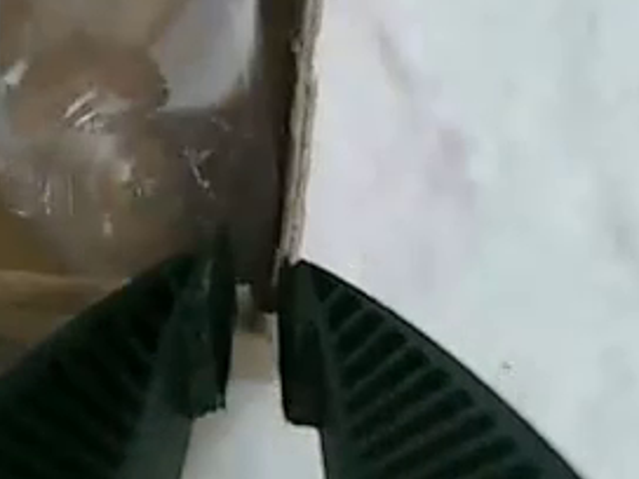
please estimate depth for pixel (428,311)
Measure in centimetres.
about 17.0 cm

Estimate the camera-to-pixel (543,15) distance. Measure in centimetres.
about 18.2 cm

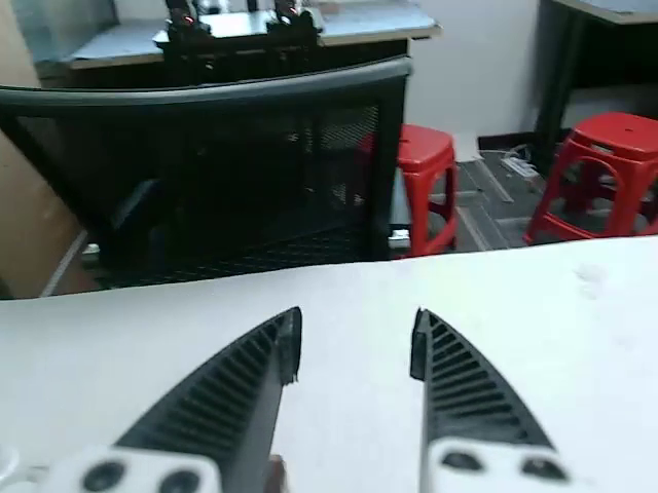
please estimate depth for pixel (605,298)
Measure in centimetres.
about 43.4 cm

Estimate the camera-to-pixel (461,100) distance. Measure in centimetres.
about 210.2 cm

